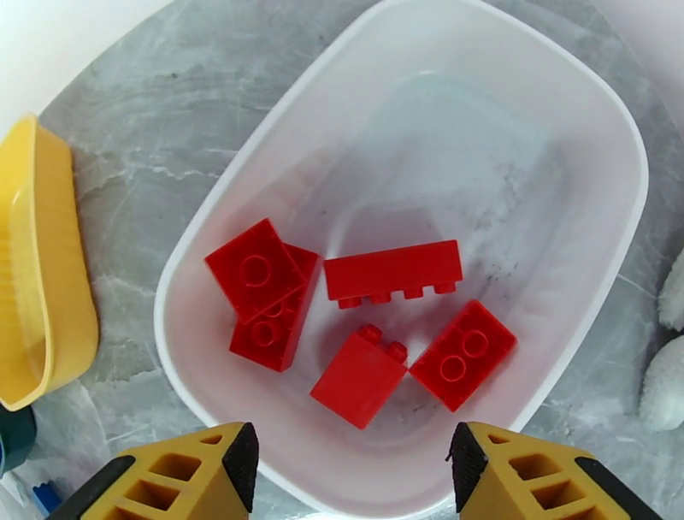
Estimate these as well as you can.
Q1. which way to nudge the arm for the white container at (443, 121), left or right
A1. Right.

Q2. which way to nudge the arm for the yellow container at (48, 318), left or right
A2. Left.

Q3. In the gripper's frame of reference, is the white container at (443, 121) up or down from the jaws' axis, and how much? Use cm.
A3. Up: 7 cm.

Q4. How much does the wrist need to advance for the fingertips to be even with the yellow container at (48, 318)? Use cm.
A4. 7 cm.

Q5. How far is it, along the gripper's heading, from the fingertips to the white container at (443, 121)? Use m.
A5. 0.16 m.

